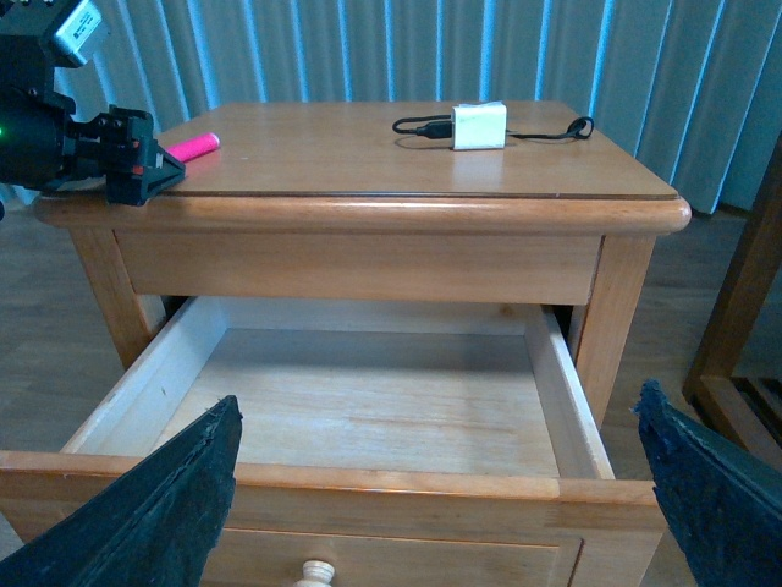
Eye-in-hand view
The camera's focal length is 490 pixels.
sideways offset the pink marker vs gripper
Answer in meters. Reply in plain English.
Measured sideways from the fingers, the position of the pink marker is 0.189 meters to the left.
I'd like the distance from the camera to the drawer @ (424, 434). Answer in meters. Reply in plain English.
The drawer @ (424, 434) has a depth from the camera of 0.423 meters.
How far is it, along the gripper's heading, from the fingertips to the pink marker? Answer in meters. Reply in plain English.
The approach depth from the fingertips to the pink marker is about 0.389 meters.
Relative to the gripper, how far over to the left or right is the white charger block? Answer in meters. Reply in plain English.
For the fingers to line up with the white charger block, the hand should shift 0.071 meters to the right.
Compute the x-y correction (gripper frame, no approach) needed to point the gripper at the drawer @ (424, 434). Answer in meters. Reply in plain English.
To center the drawer @ (424, 434) on the tool axis, the gripper moves 0.020 meters to the right and 0.244 meters down.
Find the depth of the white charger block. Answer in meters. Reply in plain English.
The camera sees the white charger block at a depth of 0.444 meters.
